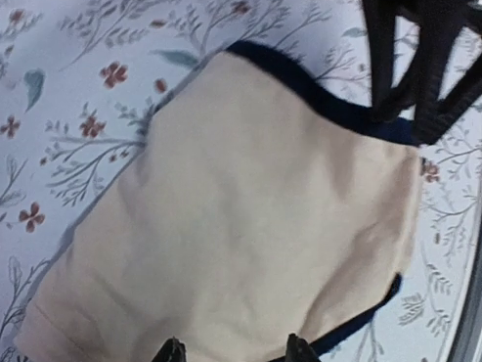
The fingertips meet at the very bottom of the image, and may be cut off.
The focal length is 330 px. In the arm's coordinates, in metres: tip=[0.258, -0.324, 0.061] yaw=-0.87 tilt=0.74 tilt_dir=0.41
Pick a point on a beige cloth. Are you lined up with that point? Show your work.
Beige cloth: pixel (259, 223)
Where the gripper would land, going straight down: (207, 325)
Gap right in the image: about 0.026 m
Gap up in the image: about 0.050 m
Image right, in the arm's axes = (cos(yaw), sin(yaw)) = (cos(-0.87), sin(-0.87)) = (0.645, -0.764)
Image up, in the arm's axes = (-sin(yaw), cos(yaw)) = (0.764, 0.645)
Move = gap right * image right + gap up * image up = 0.026 * (0.645, -0.764) + 0.050 * (0.764, 0.645) = (0.055, 0.012) m
Target = tip + move = (0.258, -0.324) + (0.055, 0.012) = (0.313, -0.312) m
Length of the move = sqrt(0.055^2 + 0.012^2) = 0.056 m
Lined up (within 0.02 m)? 0.056 >= 0.02, so no
